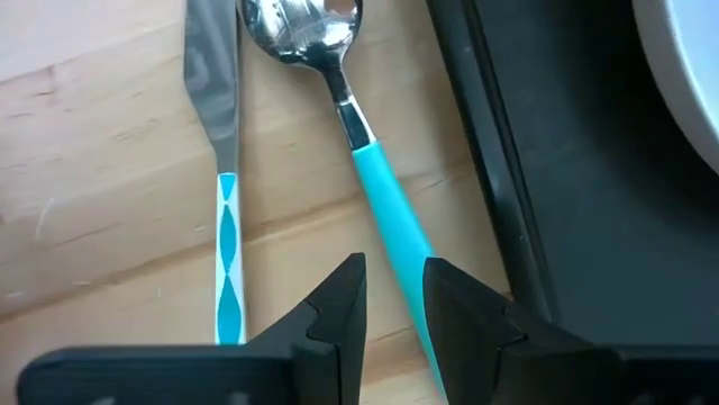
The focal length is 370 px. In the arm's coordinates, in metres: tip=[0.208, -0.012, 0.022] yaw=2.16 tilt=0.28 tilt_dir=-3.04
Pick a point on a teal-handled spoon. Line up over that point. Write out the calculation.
Teal-handled spoon: pixel (387, 214)
Spot straight below the gripper: (384, 254)
Offset right in the image ≈ 0.001 m
Offset up in the image ≈ 0.015 m
Image right, in the arm's axes = (cos(yaw), sin(yaw)) = (cos(2.16), sin(2.16)) = (-0.556, 0.831)
Image up, in the arm's axes = (-sin(yaw), cos(yaw)) = (-0.831, -0.556)
Move = offset right × image right + offset up × image up = 0.001 × (-0.556, 0.831) + 0.015 × (-0.831, -0.556) = (-0.013, -0.008) m
Target = tip + move = (0.208, -0.012) + (-0.013, -0.008) = (0.195, -0.020) m
Length of the move = √((-0.013)² + (-0.008)²) = 0.015 m
Lined up already (within 0.02 m)? 0.015 < 0.02, so yes
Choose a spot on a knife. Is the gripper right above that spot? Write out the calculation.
Knife: pixel (225, 169)
Spot straight below the gripper: (384, 254)
Offset right in the image ≈ -0.055 m
Offset up in the image ≈ 0.031 m
Image right, in the arm's axes = (cos(yaw), sin(yaw)) = (cos(2.16), sin(2.16)) = (-0.556, 0.831)
Image up, in the arm's axes = (-sin(yaw), cos(yaw)) = (-0.831, -0.556)
Move = offset right × image right + offset up × image up = -0.055 × (-0.556, 0.831) + 0.031 × (-0.831, -0.556) = (0.005, -0.063) m
Target = tip + move = (0.208, -0.012) + (0.005, -0.063) = (0.213, -0.075) m
Length of the move = √(0.005² + (-0.063)²) = 0.063 m
Lined up (within 0.02 m)? 0.063 ≥ 0.02, so no
